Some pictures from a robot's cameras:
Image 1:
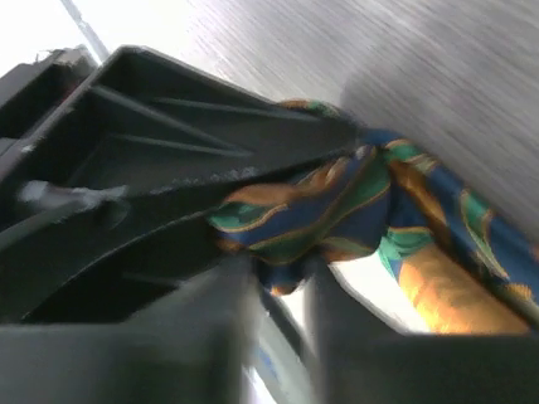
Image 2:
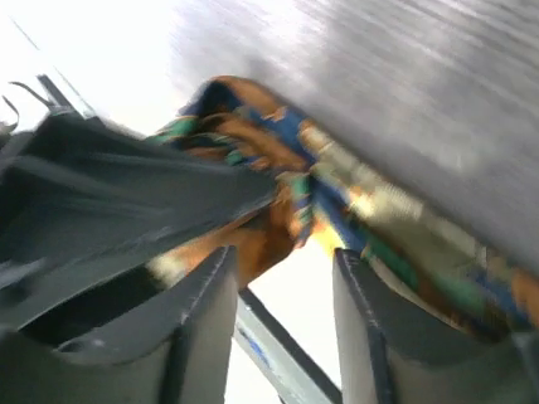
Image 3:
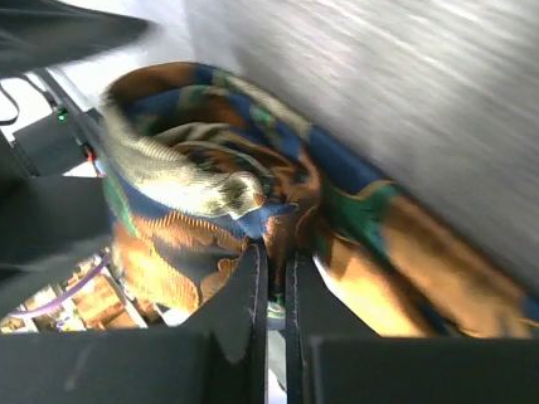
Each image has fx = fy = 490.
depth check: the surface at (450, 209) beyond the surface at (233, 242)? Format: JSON {"result": false}
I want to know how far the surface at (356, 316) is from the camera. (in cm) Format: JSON {"result_cm": 9.0}
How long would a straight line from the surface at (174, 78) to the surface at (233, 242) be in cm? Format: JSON {"result_cm": 6.1}
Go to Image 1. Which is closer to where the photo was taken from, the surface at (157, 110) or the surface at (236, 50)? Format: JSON {"result": "surface at (157, 110)"}
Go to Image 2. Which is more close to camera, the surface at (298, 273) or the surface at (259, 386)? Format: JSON {"result": "surface at (298, 273)"}
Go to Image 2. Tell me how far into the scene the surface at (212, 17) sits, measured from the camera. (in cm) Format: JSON {"result_cm": 17.0}
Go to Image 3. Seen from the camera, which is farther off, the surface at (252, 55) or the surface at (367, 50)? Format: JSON {"result": "surface at (252, 55)"}
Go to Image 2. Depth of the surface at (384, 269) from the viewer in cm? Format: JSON {"result_cm": 14.5}
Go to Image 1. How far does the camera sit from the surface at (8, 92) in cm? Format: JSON {"result_cm": 13.6}
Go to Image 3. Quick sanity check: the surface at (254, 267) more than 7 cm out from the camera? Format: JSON {"result": true}
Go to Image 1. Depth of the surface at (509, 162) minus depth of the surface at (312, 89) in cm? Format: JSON {"result_cm": -6.2}
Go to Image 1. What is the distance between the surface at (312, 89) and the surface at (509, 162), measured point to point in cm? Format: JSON {"result_cm": 8.0}
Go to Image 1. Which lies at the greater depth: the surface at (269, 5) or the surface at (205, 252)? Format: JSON {"result": "surface at (269, 5)"}
